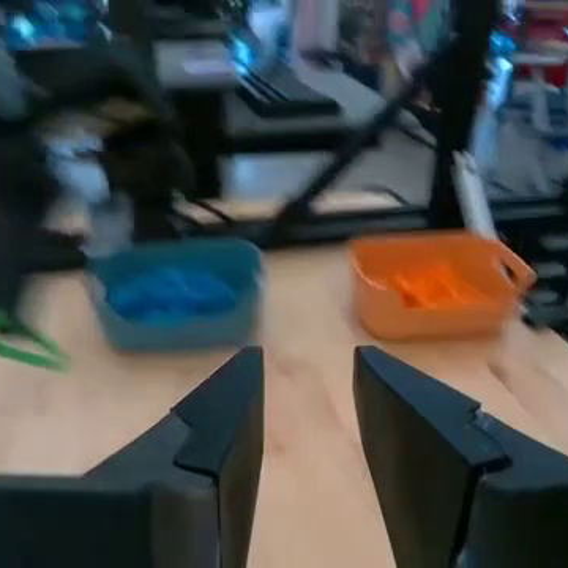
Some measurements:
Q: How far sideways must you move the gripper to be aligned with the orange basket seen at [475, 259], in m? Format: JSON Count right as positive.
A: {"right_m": 0.198}
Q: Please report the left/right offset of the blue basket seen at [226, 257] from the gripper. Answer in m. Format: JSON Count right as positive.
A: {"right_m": -0.049}
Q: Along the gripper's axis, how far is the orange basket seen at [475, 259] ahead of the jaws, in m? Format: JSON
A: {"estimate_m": 0.390}
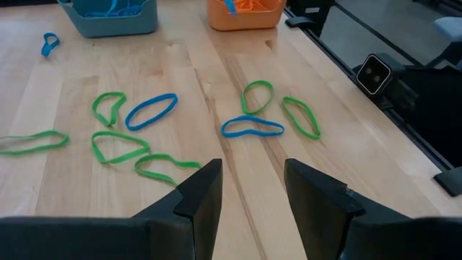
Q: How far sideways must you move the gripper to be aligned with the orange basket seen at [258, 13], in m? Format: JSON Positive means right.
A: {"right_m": 0.035}
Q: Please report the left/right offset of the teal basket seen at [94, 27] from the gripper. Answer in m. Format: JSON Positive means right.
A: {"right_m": -0.247}
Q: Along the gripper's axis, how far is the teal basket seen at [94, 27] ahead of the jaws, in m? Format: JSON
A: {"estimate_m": 0.333}
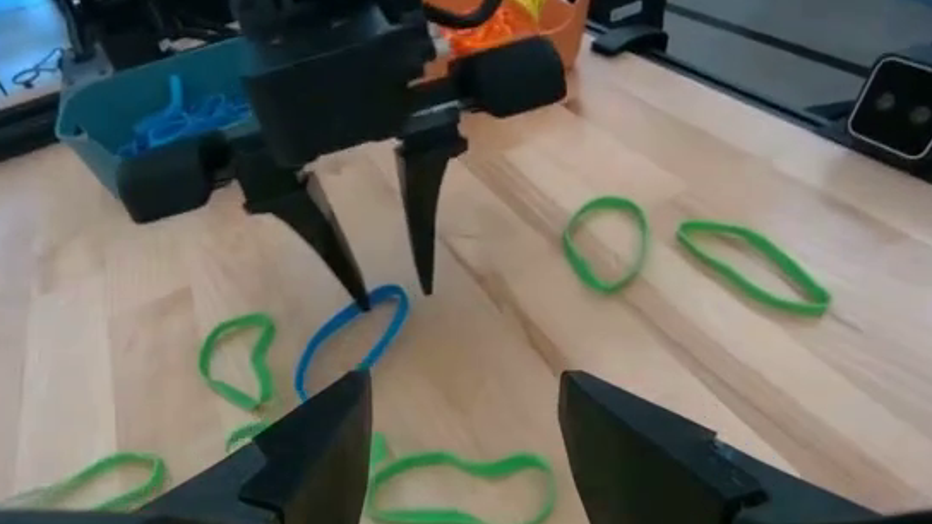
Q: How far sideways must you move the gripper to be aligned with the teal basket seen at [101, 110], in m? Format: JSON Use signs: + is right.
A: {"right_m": -0.257}
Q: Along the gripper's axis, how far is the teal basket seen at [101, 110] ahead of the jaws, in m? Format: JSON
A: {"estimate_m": 0.353}
